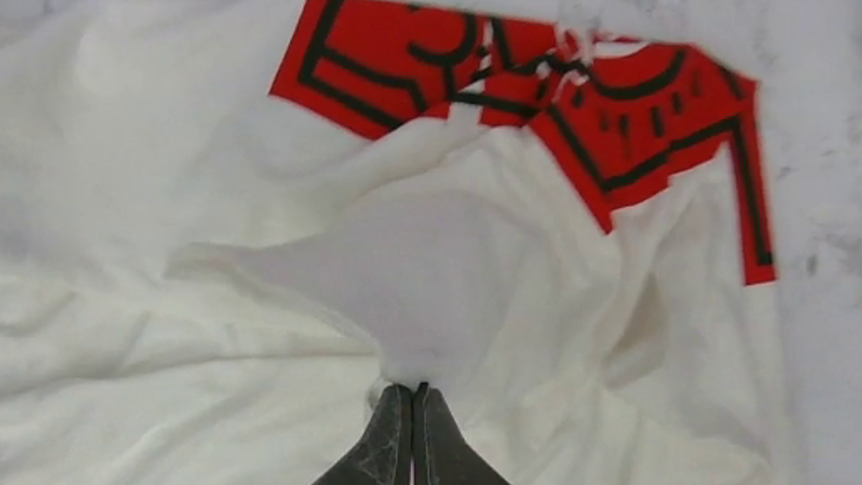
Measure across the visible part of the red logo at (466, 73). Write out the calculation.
Physical span ≈ 26.6 cm
Edge pixels: (300, 13), (764, 181)
Span in the image = √((764 - 300)² + (181 - 13)²) = 493 px
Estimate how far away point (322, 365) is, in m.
0.347
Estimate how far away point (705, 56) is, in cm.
34.7
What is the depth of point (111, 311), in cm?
33.6
